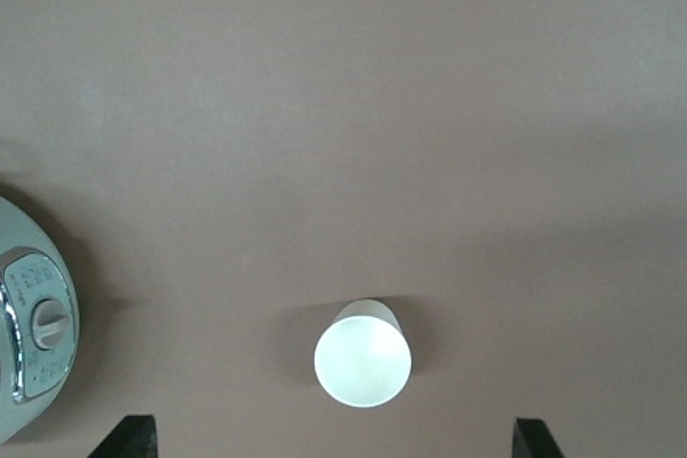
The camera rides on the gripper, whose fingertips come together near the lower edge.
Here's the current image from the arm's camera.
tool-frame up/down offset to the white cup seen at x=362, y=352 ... down 6.7 cm
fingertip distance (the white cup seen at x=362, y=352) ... 31.4 cm
